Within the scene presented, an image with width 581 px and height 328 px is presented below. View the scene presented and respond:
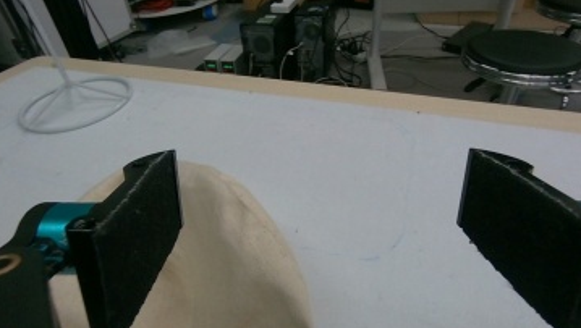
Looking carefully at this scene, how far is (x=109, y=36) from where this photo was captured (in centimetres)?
209.3

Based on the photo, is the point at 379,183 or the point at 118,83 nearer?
the point at 379,183

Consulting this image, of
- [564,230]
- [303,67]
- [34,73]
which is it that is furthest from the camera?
[303,67]

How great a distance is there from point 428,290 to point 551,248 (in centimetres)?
17.4

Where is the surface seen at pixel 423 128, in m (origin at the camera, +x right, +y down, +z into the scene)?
(0.136, -0.037, 0.362)

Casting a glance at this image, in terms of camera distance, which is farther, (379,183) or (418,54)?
(418,54)

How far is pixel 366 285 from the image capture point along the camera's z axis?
9.20 inches

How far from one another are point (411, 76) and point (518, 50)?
0.839 m

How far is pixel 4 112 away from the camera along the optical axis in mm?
446

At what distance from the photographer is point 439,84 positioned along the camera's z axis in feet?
5.726

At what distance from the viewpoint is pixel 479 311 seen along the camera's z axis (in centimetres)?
21.6

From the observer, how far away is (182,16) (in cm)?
290.8

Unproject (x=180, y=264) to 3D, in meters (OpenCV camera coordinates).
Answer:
(-0.072, 0.066, 0.231)

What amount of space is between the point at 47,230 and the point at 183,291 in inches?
6.86

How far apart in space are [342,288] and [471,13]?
2.513 meters

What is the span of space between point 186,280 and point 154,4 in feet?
9.541

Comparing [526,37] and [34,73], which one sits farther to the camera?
[526,37]

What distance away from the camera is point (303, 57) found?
1.759 m

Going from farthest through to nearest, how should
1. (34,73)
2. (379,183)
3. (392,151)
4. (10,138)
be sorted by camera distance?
1. (34,73)
2. (10,138)
3. (392,151)
4. (379,183)

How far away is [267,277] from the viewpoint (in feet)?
0.537

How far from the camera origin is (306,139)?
1.175 feet

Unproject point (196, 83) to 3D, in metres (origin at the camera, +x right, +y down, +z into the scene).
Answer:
(-0.129, -0.111, 0.477)

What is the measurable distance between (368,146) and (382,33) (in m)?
2.205
